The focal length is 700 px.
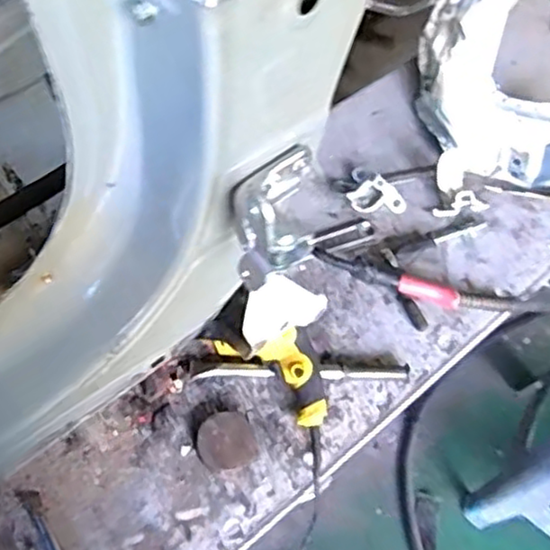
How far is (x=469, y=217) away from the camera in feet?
4.156

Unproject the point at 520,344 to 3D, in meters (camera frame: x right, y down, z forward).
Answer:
(0.574, 0.159, 1.730)

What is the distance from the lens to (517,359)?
1716 mm

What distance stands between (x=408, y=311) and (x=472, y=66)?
547 millimetres

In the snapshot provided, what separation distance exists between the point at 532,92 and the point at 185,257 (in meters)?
1.187

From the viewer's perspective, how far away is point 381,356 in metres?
1.114

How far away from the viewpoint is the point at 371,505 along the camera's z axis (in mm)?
1522

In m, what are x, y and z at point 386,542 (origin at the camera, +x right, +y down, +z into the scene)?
(0.220, 0.536, 1.485)

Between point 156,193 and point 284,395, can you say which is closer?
point 156,193

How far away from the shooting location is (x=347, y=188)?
127.6 centimetres

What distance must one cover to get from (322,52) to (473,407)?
4.508 feet

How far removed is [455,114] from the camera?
134.5cm

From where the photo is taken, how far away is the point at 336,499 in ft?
5.012

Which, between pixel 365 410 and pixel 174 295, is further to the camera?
pixel 365 410

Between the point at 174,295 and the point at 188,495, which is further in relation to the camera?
the point at 188,495

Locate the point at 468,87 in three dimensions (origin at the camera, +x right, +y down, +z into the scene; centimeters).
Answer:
(37.2, -36.4, 137.0)

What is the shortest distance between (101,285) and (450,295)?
71.2 cm

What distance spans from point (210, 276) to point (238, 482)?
51.7 centimetres

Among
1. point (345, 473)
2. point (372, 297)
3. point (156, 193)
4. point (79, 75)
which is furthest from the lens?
point (345, 473)

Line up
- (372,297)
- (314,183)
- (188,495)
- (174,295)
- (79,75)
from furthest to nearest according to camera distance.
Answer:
(314,183), (372,297), (188,495), (174,295), (79,75)

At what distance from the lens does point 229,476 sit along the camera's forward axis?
3.296 feet

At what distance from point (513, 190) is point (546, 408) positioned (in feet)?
1.564

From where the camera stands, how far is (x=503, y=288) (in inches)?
47.60
